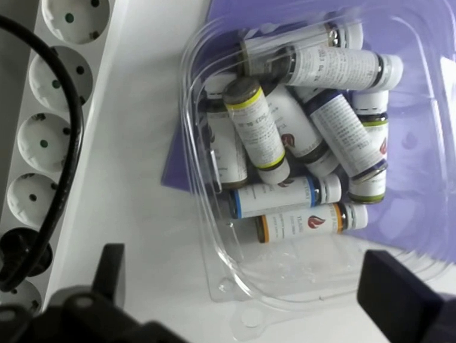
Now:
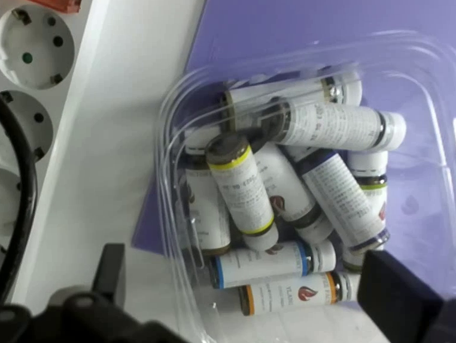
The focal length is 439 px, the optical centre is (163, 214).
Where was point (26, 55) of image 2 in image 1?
[68, 15]
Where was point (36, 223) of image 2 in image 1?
[80, 164]
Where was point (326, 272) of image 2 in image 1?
[333, 203]
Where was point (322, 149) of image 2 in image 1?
[327, 90]
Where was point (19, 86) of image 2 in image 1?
[64, 42]
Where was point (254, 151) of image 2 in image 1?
[266, 93]
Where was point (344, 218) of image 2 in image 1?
[346, 151]
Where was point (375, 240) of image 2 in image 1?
[374, 169]
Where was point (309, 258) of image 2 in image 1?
[318, 190]
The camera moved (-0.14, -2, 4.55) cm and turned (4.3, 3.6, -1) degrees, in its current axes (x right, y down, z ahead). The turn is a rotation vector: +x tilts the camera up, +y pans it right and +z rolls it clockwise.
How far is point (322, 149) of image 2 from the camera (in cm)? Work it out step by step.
In image 1: (327, 90)
Lens distortion: small
With the camera's turn undone = (327, 90) rotated by (-4.3, -3.6, 1) degrees = (295, 130)
Parallax in x = 295 - 322 = -27 px
Pixels from centre = 295 - 163 = 132 px
Depth = (focal length * move right - pixels from centre * move ahead) / parallax = (439 * (-0.14) - 132 * 4.55) / (-27) = (-61.46 - 600.6) / (-27) = -662.06 / (-27) = 24.5 cm
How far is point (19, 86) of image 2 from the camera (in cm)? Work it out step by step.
In image 1: (64, 42)
Lens distortion: small
With the camera's turn undone = (64, 42) rotated by (-4.3, -3.6, 1) degrees = (40, 75)
Parallax in x = 40 - 19 = 21 px
Pixels from centre = 40 - 163 = -123 px
Depth = (focal length * move right - pixels from centre * move ahead) / parallax = (439 * (-0.14) - (-123) * 4.55) / 21 = (-61.46 - (-559.65)) / 21 = 498.19 / 21 = 23.7 cm
